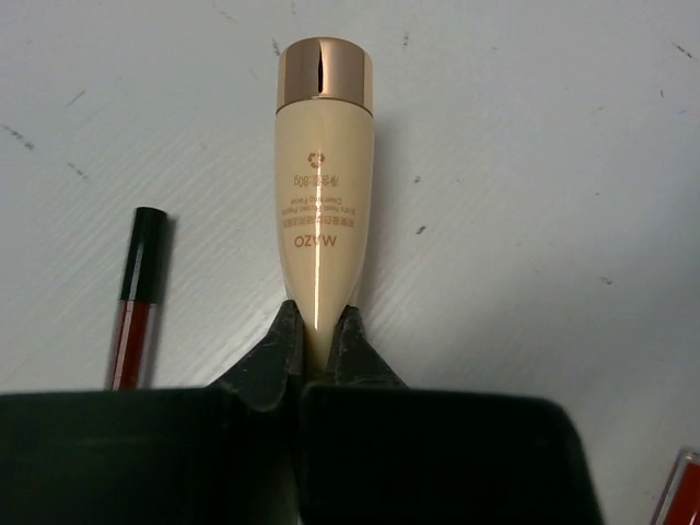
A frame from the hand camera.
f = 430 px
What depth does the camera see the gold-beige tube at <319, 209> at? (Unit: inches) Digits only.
5.1
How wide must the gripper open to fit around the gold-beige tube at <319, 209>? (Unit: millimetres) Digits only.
30
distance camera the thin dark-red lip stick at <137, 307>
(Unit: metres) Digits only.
0.161
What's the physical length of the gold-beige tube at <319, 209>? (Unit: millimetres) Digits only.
103
